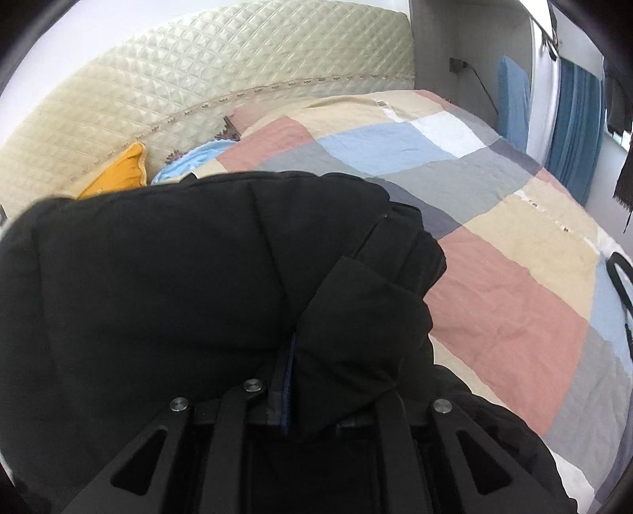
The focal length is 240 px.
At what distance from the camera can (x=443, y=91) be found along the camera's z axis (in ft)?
2.710

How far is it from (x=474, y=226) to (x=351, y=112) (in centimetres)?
38.0

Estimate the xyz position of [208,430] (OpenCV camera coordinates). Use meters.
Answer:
(-0.034, 0.049, 0.061)

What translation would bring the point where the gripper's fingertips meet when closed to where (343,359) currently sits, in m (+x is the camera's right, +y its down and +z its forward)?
(0.009, -0.009, -0.058)

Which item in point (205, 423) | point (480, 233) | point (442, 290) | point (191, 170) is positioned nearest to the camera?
point (205, 423)

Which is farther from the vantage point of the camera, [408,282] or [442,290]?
[442,290]

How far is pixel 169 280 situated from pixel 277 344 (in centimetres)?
4.8

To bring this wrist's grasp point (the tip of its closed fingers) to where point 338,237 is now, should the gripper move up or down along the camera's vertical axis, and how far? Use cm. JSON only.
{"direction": "up", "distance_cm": 4.9}

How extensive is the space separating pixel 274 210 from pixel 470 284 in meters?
0.218

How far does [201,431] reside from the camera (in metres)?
0.061

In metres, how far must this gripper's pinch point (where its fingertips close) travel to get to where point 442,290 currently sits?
0.151

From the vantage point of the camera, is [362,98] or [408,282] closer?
[408,282]

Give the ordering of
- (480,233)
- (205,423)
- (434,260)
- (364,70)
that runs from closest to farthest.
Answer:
(205,423) → (434,260) → (480,233) → (364,70)

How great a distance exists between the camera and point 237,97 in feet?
1.845

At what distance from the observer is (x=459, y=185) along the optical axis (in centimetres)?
34.5

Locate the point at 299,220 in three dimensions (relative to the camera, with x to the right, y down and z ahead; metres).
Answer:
(-0.005, -0.021, 0.089)

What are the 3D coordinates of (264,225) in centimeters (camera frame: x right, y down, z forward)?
(-1.9, -1.9, 8.8)

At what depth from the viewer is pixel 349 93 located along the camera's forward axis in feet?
2.228

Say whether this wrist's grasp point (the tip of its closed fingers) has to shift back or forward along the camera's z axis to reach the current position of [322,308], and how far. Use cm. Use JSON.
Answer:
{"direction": "back", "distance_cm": 5.3}

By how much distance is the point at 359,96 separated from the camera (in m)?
0.488

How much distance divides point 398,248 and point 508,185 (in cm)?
48.1

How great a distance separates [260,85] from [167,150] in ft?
1.140

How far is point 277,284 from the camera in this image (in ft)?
0.290

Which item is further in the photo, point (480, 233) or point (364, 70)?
point (364, 70)

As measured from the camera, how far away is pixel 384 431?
56 mm

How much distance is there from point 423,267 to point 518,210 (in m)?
0.388

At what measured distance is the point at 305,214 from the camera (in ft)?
0.294
